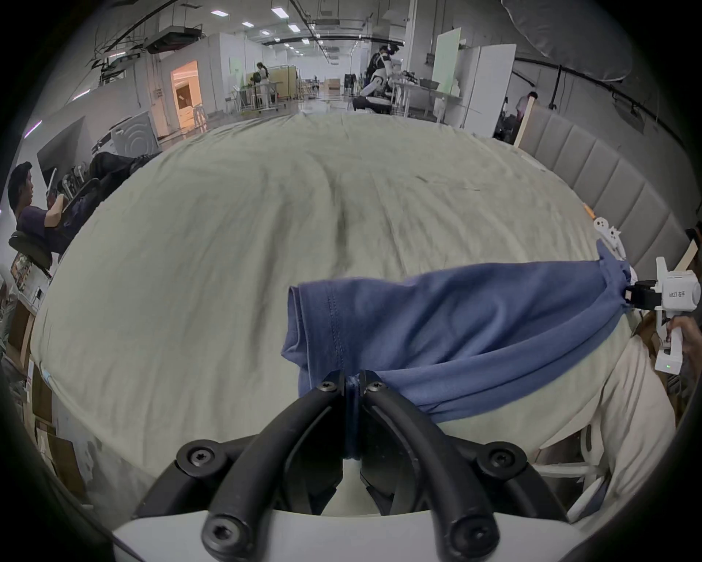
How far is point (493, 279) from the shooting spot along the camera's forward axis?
157mm

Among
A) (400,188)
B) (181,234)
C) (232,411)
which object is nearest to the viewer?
(232,411)

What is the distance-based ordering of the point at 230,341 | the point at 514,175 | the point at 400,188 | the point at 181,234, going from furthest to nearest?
the point at 514,175 > the point at 400,188 > the point at 181,234 > the point at 230,341

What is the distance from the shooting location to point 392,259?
196 millimetres

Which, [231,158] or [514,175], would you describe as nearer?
[231,158]

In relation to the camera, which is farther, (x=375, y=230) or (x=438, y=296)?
(x=375, y=230)

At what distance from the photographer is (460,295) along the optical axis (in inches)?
5.96

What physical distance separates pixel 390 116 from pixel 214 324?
1.028 meters

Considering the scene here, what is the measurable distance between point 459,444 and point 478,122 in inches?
142.36

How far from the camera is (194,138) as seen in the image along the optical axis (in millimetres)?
598

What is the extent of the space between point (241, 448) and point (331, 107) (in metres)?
5.309

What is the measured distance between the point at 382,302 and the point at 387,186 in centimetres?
21.1

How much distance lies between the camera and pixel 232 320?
149 mm

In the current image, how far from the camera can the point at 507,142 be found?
3.056 meters

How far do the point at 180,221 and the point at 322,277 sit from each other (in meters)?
0.241

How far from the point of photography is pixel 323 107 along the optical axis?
3616 mm

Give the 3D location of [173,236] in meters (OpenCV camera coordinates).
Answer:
(-0.238, -0.060, 0.208)

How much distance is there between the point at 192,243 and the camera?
0.658 ft

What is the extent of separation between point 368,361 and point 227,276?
14.8cm

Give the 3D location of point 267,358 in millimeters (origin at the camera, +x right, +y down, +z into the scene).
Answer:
(-59, 54, 134)

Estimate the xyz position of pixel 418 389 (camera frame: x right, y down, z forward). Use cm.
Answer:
(4.1, 6.6, 11.3)

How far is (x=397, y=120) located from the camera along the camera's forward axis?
26.94 inches

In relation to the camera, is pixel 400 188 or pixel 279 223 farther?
pixel 400 188
